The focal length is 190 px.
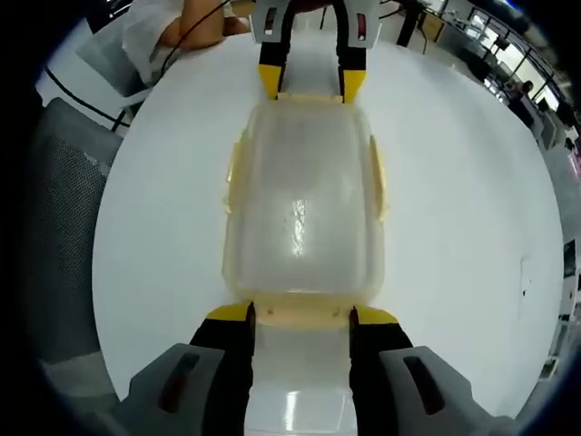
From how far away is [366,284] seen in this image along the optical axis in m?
0.12

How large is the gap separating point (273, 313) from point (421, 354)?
0.284ft

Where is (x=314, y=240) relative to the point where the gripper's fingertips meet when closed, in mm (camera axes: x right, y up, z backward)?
(0, 43, 0)

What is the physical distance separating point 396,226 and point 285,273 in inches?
3.54

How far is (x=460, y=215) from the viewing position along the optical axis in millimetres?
138

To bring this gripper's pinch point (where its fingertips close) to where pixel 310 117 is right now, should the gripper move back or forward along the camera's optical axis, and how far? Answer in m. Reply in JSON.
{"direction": "forward", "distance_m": 0.027}

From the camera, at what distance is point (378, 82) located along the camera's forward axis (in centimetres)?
18.3

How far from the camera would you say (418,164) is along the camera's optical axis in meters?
0.15

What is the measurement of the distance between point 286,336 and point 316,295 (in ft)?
0.12

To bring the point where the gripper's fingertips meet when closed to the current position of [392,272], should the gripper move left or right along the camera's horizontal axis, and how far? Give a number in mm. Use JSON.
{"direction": "right", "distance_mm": 58}

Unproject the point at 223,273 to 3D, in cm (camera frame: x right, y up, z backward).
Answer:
(-5.2, -3.7, -12.5)

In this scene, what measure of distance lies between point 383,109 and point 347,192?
0.12 meters

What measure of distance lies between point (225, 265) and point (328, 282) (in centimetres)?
7.1

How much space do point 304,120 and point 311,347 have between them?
18.2cm

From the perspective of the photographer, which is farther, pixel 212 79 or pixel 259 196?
pixel 212 79

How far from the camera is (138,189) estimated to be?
0.478ft

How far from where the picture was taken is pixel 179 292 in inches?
4.82

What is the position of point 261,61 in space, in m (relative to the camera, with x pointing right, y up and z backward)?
(-0.030, 0.132, -0.117)

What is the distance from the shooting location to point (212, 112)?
0.548ft

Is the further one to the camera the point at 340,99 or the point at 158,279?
the point at 340,99

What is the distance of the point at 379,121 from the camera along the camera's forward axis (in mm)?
162

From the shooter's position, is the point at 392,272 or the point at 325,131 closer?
the point at 392,272

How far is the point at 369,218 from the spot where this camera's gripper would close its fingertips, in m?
0.07

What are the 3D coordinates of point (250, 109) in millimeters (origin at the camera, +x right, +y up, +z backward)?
(-48, 112, -166)

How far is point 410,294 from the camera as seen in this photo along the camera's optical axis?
0.399ft
